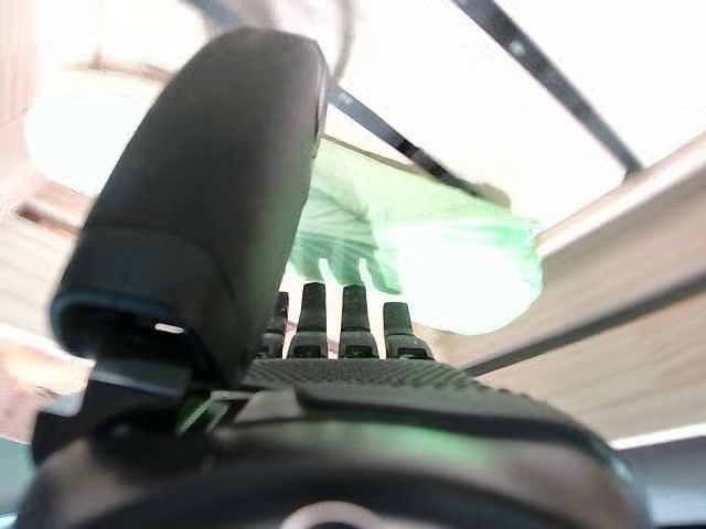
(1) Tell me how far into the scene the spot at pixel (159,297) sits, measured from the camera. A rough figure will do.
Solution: Maybe 49 mm.
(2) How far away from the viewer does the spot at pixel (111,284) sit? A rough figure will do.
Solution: Approximately 49 mm.
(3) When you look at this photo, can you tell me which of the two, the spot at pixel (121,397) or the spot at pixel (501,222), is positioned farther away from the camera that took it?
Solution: The spot at pixel (501,222) lies farther out.
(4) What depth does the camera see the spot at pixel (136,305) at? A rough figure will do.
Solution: Depth: 49 mm.
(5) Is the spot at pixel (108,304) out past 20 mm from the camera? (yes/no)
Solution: Yes.
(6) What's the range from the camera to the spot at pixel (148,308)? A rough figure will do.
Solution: I'd estimate 49 mm.
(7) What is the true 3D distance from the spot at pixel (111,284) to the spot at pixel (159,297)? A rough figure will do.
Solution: They're about 7 mm apart.
